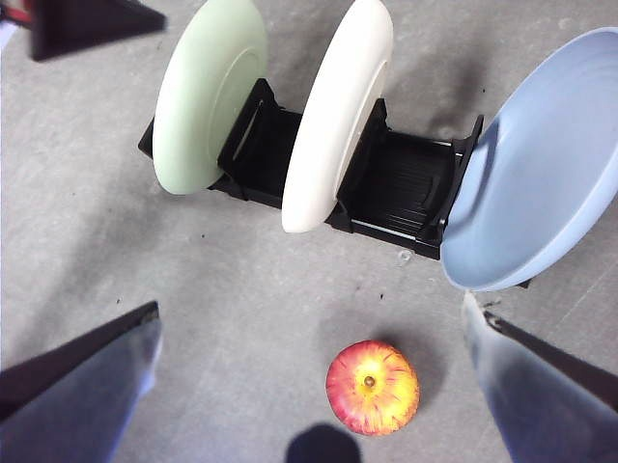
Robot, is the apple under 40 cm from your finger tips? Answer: Yes
